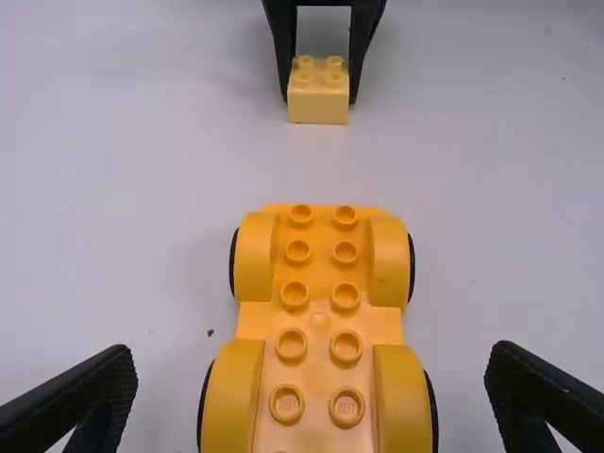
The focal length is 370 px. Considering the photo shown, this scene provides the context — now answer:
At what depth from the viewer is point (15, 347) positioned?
5.09 inches

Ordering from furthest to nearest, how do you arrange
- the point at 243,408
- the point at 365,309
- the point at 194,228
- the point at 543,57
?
the point at 543,57
the point at 194,228
the point at 365,309
the point at 243,408

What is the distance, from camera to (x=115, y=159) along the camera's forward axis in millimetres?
187

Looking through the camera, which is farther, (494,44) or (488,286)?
(494,44)

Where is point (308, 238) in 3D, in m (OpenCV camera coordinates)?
(-0.001, 0.003, 0.132)

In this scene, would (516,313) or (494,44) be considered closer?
(516,313)

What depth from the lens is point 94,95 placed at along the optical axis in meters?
0.22

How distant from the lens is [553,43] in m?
0.26

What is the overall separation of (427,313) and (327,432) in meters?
0.06

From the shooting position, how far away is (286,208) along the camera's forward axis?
14.0cm

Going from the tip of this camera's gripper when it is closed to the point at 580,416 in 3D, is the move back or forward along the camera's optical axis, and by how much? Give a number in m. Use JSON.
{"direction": "back", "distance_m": 0.031}

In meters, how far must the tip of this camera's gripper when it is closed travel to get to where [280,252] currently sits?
0.04

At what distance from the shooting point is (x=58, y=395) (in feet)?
0.22

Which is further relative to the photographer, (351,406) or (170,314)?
(170,314)

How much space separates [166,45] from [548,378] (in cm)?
28.3

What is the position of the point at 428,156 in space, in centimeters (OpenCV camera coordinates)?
(6.1, -3.8, 18.8)

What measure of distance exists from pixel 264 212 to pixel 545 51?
0.24 meters

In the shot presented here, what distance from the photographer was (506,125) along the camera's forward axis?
8.00 inches

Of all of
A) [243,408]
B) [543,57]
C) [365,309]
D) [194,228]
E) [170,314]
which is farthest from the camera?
[543,57]

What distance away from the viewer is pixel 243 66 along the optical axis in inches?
9.38

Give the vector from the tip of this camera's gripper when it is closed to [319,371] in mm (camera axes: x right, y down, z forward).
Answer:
(2, 6, 10)

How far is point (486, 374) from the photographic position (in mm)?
96

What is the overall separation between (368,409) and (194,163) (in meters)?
0.14

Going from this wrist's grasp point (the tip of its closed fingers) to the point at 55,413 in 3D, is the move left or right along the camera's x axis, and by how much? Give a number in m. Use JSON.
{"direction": "left", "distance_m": 0.047}

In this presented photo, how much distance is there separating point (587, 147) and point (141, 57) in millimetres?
276

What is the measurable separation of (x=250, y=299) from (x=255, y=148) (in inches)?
3.84

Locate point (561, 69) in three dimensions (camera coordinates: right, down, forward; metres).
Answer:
(0.164, -0.105, 0.238)
